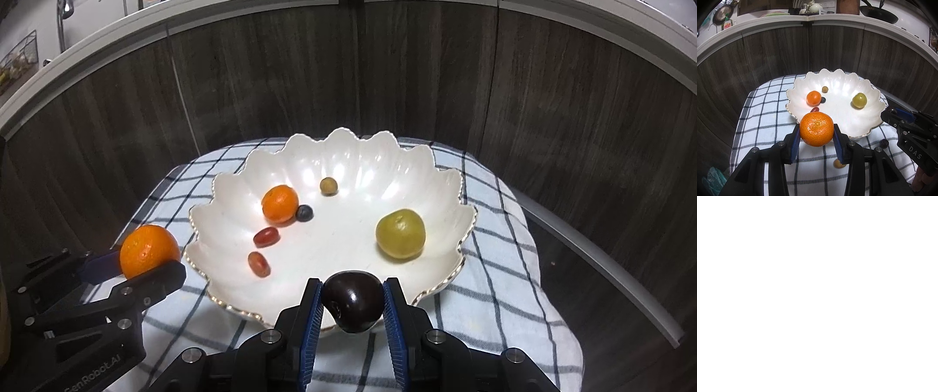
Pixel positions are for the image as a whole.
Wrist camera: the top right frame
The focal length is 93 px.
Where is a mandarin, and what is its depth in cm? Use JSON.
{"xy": [817, 129], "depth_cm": 9.5}
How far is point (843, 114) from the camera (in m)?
0.264
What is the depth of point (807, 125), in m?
0.098
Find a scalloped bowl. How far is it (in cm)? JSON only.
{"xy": [870, 120], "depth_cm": 21.8}
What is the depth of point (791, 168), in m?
0.162
